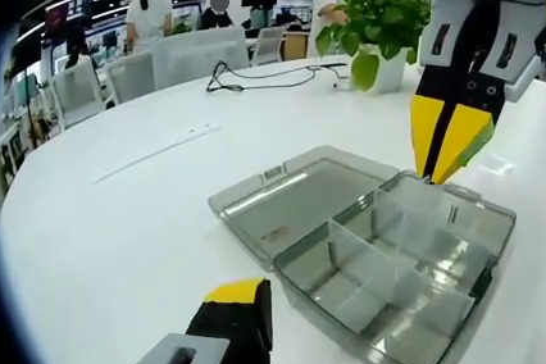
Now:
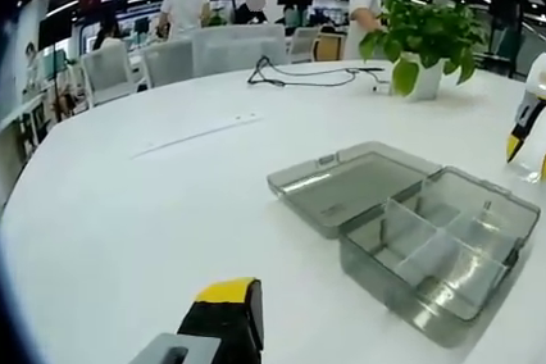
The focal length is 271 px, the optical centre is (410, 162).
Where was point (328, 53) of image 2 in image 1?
[295, 51]
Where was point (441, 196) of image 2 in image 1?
[398, 207]
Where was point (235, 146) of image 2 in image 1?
[186, 163]
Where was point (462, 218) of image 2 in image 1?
[424, 231]
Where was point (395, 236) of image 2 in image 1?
[347, 258]
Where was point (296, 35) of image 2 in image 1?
[261, 36]
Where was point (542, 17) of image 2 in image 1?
hidden
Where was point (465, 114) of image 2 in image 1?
hidden
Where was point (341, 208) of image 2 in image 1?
[284, 231]
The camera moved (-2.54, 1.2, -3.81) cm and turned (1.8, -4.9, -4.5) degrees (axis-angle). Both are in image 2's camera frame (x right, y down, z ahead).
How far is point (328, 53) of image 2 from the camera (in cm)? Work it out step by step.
Same point in image 1: (295, 51)
Lens distortion: too large to triangulate
Estimated depth ≈ 390.3 cm
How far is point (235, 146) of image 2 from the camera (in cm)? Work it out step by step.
Same point in image 1: (186, 163)
Lens distortion: too large to triangulate
Estimated depth ≈ 35.9 cm
